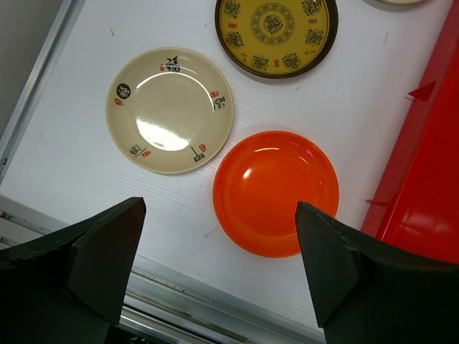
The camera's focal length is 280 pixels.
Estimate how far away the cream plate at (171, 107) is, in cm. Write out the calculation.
Real size ≈ 15.1 cm
Opposite edges: (106, 110), (233, 110)
Apparent size = 233 - 106 = 127 px
Distance = focal length * real size / apparent size = 280 * 15.1 / 127 = 33.3 cm
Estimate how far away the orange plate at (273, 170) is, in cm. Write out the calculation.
Real size ≈ 14.9 cm
Opposite edges: (231, 237), (316, 146)
Apparent size = sqrt((316 - 231)^2 + (237 - 146)^2) = 125 px
Distance = focal length * real size / apparent size = 280 * 14.9 / 125 = 33.4 cm
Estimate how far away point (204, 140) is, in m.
0.34
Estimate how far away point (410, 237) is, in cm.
35.2
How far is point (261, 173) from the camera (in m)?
0.34
